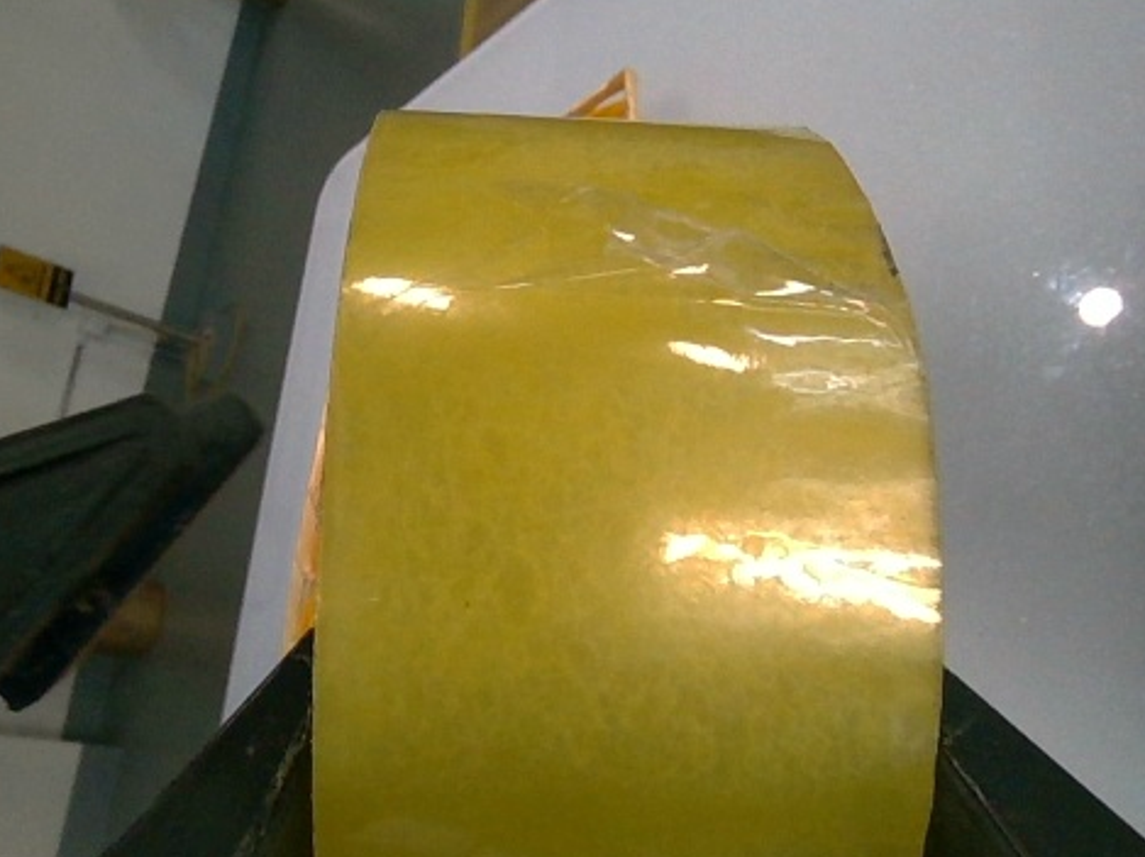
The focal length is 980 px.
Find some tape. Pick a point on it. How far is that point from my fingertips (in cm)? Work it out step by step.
Where the fingertips would meet: at (596, 632), depth ≈ 10.0 cm
Tape: at (631, 553), depth ≈ 7.0 cm
Ahead = object depth - fingertip depth = 7.0 - 10.0 = -3.0 cm
Right of the fingertips ≈ 0.0 cm
Down from the fingertips ≈ -1.2 cm
Straight-line distance = √(ahead² + right² + down²) = √((-3.0)² + 0.0² + (-1.2)²) = 3.2 cm
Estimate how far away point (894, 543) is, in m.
0.072
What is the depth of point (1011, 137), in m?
0.400
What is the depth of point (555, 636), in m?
0.069
